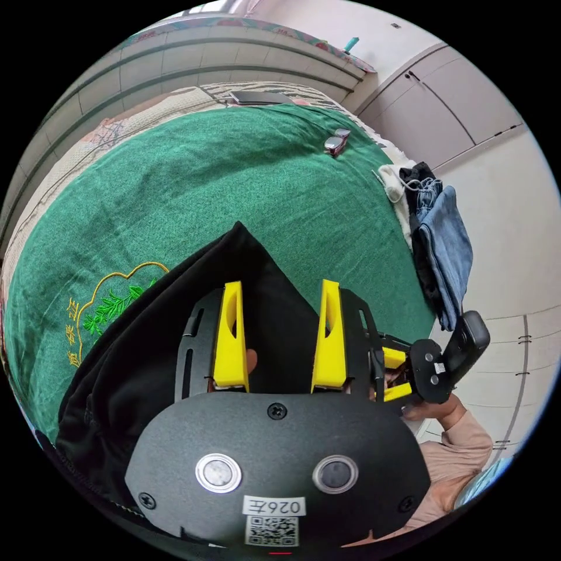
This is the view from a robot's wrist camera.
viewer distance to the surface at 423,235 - 0.323 metres
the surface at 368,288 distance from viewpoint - 0.282 metres
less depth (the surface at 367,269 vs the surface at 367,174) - the surface at 367,269
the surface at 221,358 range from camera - 0.070 metres
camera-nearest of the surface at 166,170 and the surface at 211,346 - the surface at 211,346
